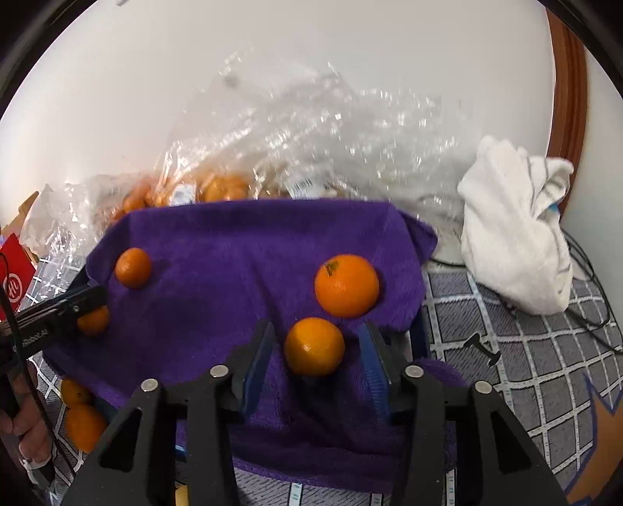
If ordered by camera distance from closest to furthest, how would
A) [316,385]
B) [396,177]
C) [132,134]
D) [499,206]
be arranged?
[316,385]
[499,206]
[396,177]
[132,134]

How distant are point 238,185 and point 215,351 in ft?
0.744

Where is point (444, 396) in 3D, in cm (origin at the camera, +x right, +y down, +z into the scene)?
(4.4, 4.5, 6.4)

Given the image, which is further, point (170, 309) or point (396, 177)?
point (396, 177)

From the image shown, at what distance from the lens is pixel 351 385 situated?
0.123 meters

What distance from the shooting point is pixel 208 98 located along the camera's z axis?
267 mm

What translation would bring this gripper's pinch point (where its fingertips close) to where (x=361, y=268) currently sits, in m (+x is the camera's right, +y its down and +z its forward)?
(0.027, -0.034, 0.020)

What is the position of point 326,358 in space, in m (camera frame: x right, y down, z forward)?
(0.005, 0.050, 0.120)

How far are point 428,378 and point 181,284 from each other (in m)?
0.205

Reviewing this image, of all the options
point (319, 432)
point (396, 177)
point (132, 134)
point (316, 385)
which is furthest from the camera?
point (132, 134)

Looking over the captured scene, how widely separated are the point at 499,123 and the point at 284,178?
14.75 inches

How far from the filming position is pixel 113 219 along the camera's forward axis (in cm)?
27.0

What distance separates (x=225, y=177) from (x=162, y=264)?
0.512ft

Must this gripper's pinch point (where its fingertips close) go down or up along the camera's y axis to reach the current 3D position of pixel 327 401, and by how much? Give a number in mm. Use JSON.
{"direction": "down", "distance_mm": 40}

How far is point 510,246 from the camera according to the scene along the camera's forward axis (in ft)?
0.467

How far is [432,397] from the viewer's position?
2.37 inches

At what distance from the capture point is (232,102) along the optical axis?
0.276 m

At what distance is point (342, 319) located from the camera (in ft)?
0.504

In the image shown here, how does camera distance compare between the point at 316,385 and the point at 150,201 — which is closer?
the point at 316,385

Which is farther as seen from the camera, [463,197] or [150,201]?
[150,201]

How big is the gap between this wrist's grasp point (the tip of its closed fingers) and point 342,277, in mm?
37

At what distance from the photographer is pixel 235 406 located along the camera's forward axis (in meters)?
0.063

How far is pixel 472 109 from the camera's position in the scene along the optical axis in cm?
26.2

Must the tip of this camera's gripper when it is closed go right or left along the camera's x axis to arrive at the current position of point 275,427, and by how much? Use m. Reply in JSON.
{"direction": "left", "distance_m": 0.023}

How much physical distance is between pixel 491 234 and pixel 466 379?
12.0 centimetres

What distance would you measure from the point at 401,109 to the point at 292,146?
0.145 metres

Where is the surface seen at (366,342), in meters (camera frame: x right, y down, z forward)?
(0.023, 0.035, 0.102)
